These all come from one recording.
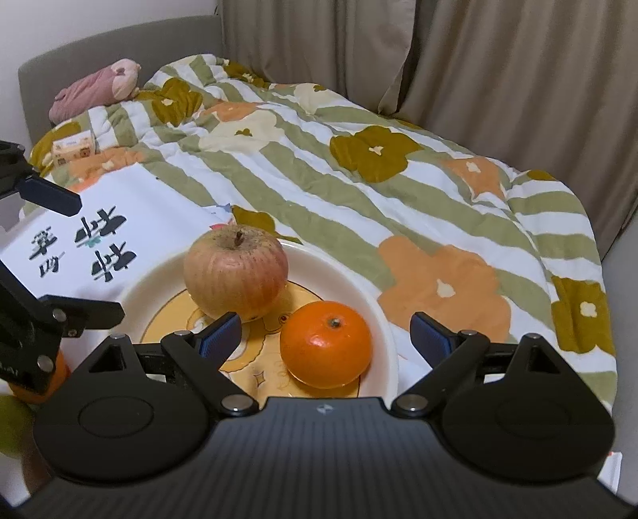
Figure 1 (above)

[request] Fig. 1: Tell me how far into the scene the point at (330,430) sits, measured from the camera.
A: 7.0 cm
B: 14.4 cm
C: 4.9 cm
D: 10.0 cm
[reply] C
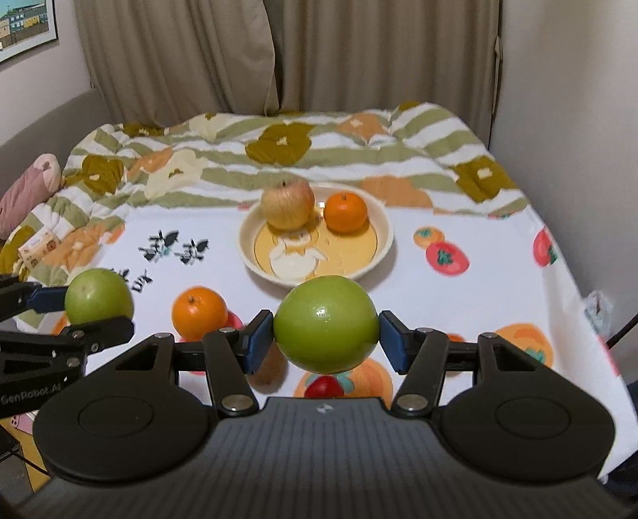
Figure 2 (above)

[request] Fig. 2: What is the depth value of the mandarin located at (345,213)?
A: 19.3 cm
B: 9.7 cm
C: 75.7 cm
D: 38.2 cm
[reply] D
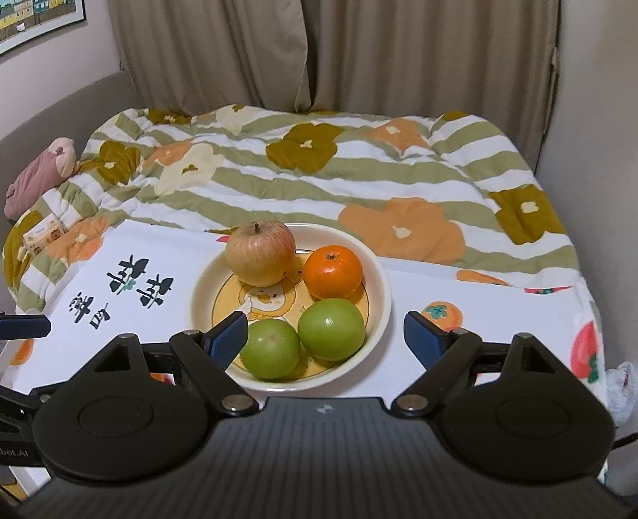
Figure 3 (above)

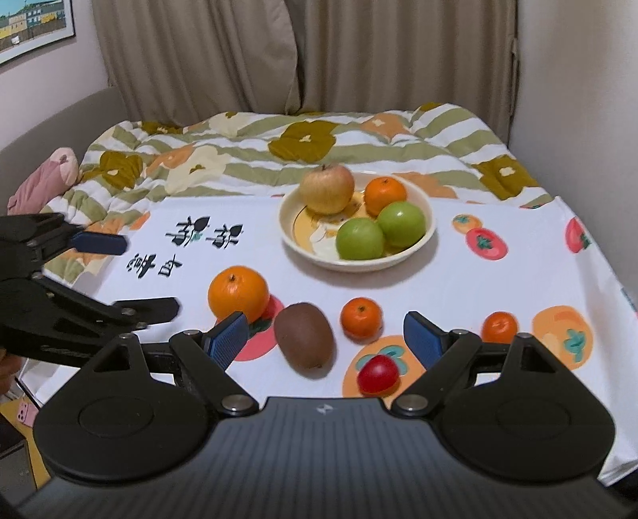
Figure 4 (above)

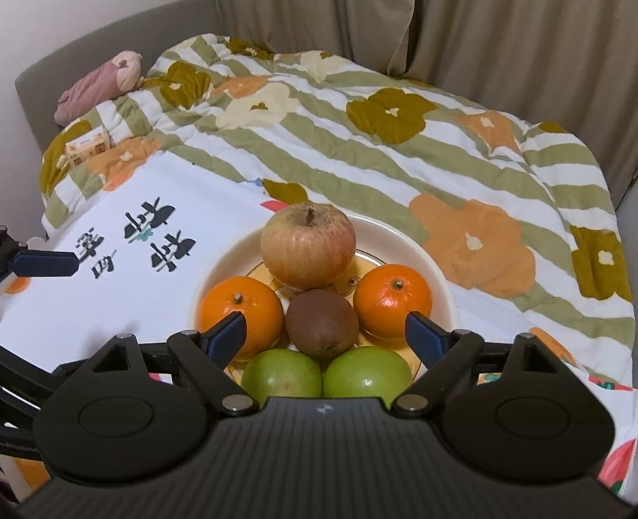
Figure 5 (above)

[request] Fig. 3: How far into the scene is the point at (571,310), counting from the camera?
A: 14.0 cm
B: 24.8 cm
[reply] B
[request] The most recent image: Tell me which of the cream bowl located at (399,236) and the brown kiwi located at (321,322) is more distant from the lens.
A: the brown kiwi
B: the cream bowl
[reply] B
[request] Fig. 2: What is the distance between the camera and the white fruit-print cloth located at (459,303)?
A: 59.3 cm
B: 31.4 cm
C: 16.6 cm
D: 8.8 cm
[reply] B
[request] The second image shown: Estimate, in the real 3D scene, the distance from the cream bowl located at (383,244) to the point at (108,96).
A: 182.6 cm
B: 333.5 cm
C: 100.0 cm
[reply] A
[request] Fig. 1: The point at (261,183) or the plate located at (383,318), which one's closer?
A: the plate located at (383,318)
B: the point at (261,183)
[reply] A
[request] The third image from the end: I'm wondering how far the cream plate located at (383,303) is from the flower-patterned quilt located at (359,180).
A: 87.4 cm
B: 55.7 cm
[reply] B
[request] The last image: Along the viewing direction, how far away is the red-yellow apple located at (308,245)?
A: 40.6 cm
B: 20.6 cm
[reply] B
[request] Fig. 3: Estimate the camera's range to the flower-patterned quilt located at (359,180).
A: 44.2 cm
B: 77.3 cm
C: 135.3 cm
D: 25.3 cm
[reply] B
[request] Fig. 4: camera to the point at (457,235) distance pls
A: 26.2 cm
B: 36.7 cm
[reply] B
